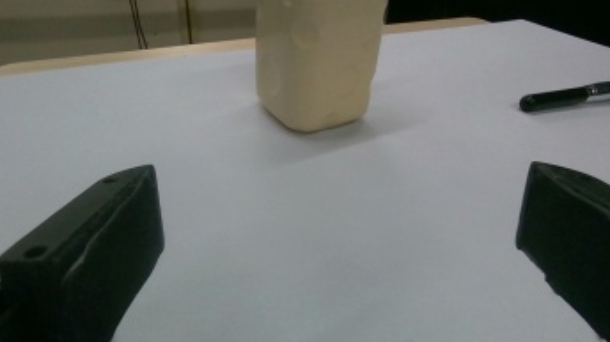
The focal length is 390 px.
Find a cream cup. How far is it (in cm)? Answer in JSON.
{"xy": [321, 48], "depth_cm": 26.9}
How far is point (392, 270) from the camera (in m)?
0.207
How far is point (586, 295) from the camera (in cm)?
7.5
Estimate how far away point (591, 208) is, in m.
0.073
